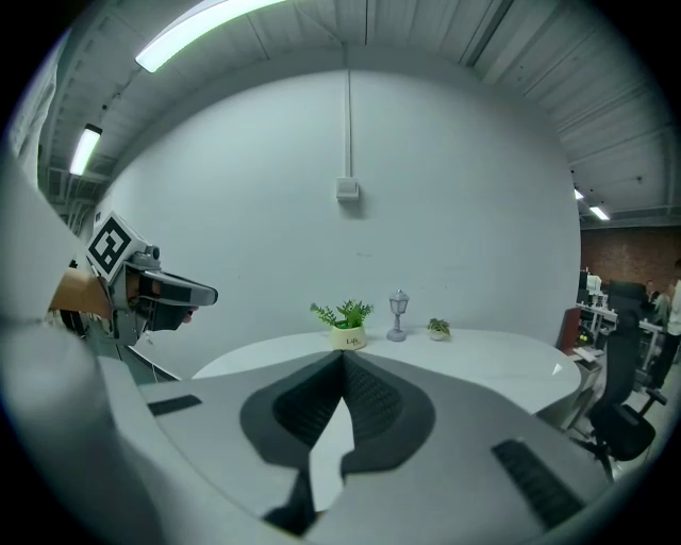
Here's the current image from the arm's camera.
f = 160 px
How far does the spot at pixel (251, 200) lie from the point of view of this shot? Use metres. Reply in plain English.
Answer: From the lens, the spot at pixel (251, 200) is about 0.666 metres away.
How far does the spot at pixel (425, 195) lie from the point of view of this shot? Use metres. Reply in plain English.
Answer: From the lens, the spot at pixel (425, 195) is about 0.622 metres away.
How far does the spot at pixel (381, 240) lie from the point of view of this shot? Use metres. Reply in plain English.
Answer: From the lens, the spot at pixel (381, 240) is about 0.649 metres away.
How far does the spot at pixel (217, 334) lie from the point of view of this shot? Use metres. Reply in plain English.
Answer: From the lens, the spot at pixel (217, 334) is about 0.733 metres away.
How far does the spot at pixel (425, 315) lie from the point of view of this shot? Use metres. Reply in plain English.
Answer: From the lens, the spot at pixel (425, 315) is about 0.661 metres away.
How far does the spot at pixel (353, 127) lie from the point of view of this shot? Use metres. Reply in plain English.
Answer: From the lens, the spot at pixel (353, 127) is about 0.612 metres away.
